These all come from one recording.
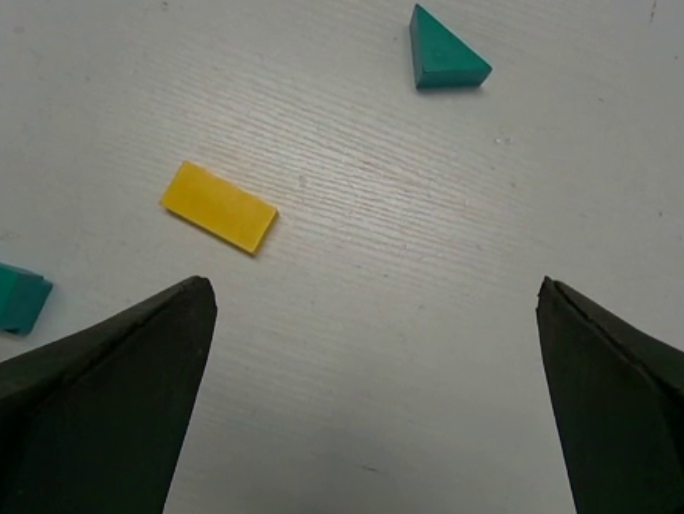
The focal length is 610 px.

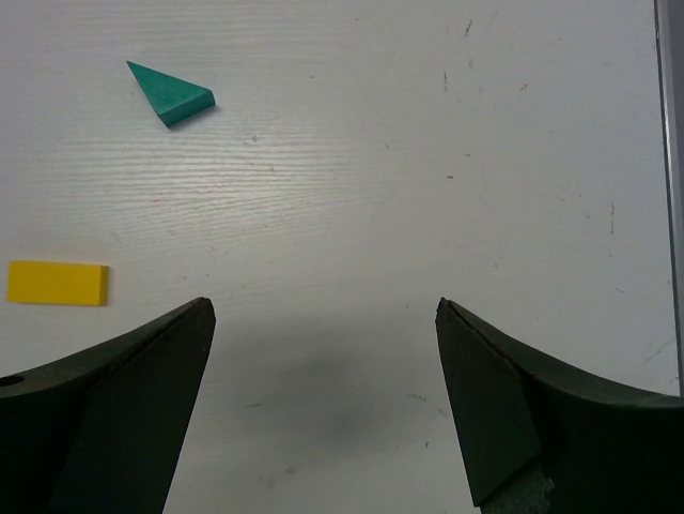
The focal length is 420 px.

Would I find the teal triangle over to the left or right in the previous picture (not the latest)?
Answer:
Right
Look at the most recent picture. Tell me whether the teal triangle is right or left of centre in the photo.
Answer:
Left
